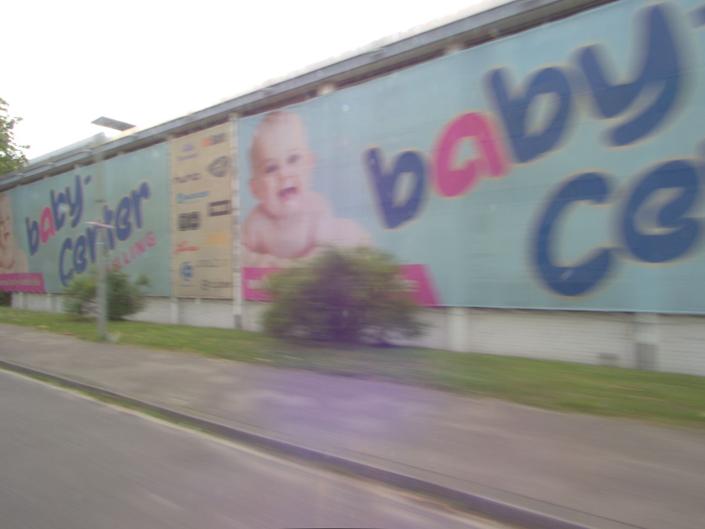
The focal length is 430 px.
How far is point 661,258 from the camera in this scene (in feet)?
28.0

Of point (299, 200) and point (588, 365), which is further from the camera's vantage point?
point (299, 200)

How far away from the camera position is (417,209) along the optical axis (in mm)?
11210

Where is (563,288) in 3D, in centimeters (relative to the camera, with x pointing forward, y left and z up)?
(939, -445, -49)

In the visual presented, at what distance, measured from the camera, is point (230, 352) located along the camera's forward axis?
24.6ft

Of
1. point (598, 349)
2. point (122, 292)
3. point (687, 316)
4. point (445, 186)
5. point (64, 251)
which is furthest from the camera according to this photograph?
point (64, 251)

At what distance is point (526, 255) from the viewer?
980 cm

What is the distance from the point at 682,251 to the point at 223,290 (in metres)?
12.8

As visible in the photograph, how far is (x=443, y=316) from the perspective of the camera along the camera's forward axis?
11.2m

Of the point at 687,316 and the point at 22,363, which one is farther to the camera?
the point at 687,316

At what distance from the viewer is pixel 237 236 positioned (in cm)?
1474

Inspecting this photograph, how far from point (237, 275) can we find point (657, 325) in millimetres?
11611

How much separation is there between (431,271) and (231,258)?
740 centimetres

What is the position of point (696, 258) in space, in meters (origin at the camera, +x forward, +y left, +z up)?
(8.27, -6.29, 0.11)

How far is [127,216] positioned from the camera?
18.6m

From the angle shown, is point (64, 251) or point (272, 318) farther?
point (64, 251)

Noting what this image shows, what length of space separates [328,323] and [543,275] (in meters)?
4.84

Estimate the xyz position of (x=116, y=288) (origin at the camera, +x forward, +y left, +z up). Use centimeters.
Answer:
(1301, 731, -71)

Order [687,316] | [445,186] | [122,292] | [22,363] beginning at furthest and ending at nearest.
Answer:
[122,292] → [445,186] → [687,316] → [22,363]

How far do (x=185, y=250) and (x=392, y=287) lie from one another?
11.2 metres

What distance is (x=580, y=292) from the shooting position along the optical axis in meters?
9.22

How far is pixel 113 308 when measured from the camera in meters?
13.0

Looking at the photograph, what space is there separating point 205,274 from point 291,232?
431 centimetres
